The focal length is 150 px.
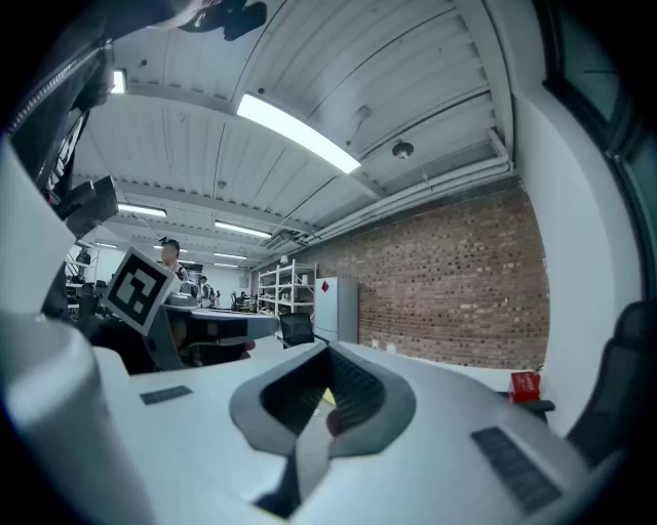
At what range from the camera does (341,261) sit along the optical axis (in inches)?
120.76

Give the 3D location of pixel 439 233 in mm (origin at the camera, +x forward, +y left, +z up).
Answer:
(1738, -1431, 410)

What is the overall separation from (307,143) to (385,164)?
3.669 ft

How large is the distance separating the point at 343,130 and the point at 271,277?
451.9 centimetres

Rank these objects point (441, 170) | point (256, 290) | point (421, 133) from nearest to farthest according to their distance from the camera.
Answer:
point (421, 133) < point (441, 170) < point (256, 290)

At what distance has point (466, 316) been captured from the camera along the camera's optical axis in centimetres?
137.7

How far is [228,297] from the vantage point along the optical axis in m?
4.958

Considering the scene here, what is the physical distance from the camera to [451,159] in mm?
1420

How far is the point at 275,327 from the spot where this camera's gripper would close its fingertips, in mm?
104

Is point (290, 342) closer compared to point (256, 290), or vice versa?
point (290, 342)

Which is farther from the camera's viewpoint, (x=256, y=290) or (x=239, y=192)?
(x=256, y=290)

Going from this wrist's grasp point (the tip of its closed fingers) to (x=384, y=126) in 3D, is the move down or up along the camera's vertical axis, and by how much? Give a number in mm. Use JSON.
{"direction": "up", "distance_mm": 1439}

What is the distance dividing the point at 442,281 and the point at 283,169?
98.17 inches

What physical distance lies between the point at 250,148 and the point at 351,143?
1.142 meters

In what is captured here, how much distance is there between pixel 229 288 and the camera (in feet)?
16.492

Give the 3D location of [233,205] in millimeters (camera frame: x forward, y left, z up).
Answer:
(2454, 1753, 1083)

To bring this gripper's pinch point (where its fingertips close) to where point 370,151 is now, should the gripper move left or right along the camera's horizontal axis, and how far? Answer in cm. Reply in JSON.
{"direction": "right", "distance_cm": 47.7}

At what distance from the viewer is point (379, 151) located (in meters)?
1.519

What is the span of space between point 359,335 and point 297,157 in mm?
2823

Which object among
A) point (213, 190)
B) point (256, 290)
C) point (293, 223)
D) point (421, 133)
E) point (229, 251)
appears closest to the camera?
point (421, 133)

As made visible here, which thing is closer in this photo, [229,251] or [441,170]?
[441,170]

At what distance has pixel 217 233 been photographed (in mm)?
3699

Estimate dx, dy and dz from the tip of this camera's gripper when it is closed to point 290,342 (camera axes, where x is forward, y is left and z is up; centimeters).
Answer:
(174.3, 50.8, -96.6)

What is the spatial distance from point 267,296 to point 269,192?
331.6 centimetres

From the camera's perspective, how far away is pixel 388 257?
2290 millimetres

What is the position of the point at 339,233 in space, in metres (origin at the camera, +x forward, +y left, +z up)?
(3.020, -0.191, 0.626)

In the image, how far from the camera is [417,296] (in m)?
1.880
